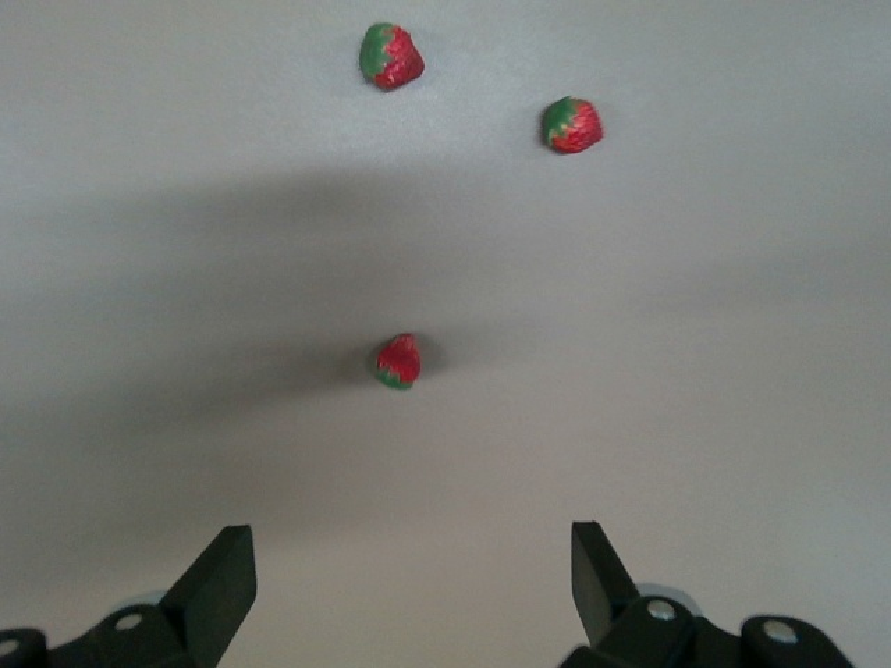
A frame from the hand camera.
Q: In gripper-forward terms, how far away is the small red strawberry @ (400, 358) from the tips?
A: 7.9 inches
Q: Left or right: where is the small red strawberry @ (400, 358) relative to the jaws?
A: left
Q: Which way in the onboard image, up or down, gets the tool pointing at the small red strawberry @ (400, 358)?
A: up
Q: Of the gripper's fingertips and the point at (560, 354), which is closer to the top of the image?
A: the point at (560, 354)
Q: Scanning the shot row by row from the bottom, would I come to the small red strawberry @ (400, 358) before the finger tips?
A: no
